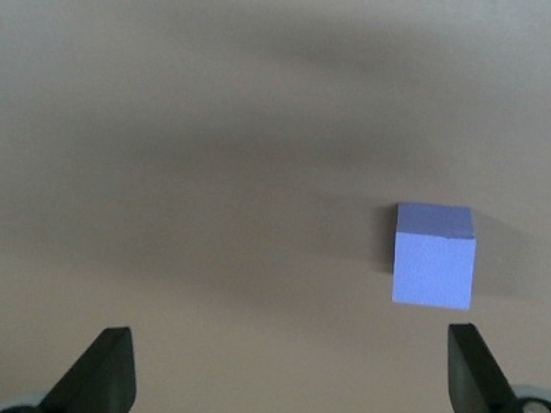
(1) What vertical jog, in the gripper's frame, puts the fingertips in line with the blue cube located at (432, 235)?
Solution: 4.1 centimeters down
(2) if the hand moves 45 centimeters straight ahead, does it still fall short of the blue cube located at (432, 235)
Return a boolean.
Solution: False
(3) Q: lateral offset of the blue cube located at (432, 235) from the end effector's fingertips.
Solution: 9.2 centimeters to the right
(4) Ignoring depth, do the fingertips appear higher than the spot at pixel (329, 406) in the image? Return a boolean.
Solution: True
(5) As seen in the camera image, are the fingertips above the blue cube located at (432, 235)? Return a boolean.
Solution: False
